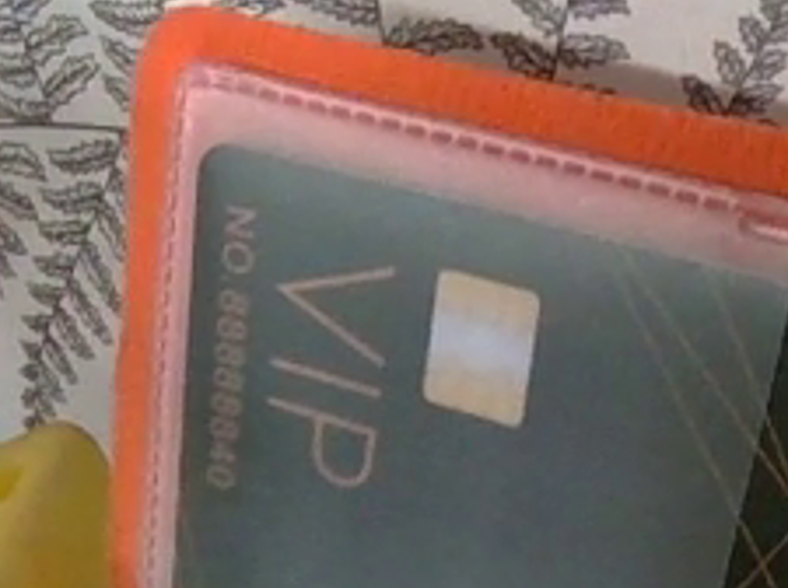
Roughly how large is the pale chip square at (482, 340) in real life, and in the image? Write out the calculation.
Actual size ≈ 1.1 cm
Edge pixels: (472, 414), (490, 282)
Apparent size = sqrt((490 - 472)^2 + (414 - 282)^2) = 133 px
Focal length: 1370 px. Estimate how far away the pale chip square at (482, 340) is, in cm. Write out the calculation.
Distance from the camera = focal length * actual size / apparent size = 1370 * 1.1 / 133 = 11.3 cm
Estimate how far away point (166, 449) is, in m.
0.121
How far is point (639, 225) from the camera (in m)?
0.102
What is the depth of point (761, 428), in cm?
10.2
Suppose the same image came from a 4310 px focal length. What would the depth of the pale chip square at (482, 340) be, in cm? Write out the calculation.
Distance from the camera = focal length * actual size / apparent size = 4310 * 1.1 / 133 = 35.6 cm
